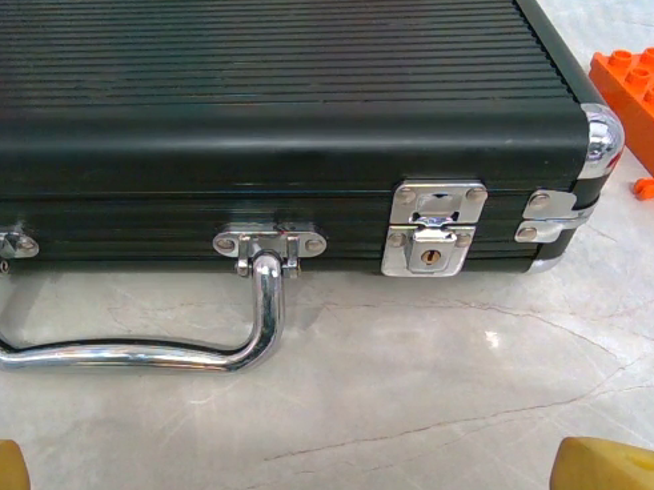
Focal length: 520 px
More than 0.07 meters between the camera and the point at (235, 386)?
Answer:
yes
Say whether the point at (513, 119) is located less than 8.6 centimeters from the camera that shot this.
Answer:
no
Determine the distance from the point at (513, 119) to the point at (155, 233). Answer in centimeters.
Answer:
11.2
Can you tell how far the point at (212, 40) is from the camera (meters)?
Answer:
0.180
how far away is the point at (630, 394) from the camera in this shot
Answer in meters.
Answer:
0.167
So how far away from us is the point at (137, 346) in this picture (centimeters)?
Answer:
16.3
